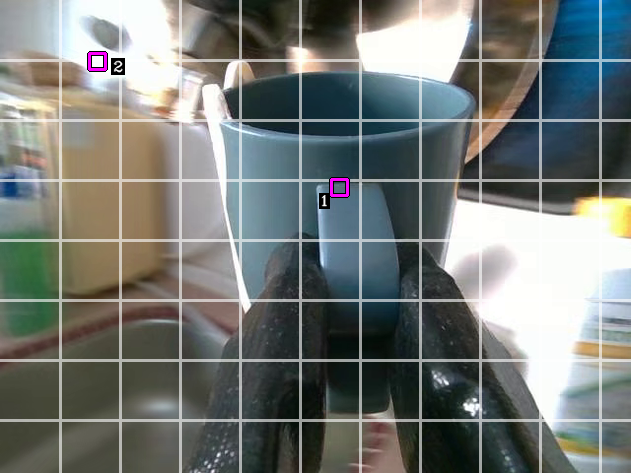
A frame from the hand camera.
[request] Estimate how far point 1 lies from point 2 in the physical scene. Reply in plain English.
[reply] Going straight from point 2 to point 1 covers 82.3 centimeters.
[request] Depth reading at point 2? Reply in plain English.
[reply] Point 2 lies at roughly 73.6 centimeters from the camera.
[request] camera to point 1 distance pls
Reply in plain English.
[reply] Point 1 sits 9.1 centimeters from the camera.
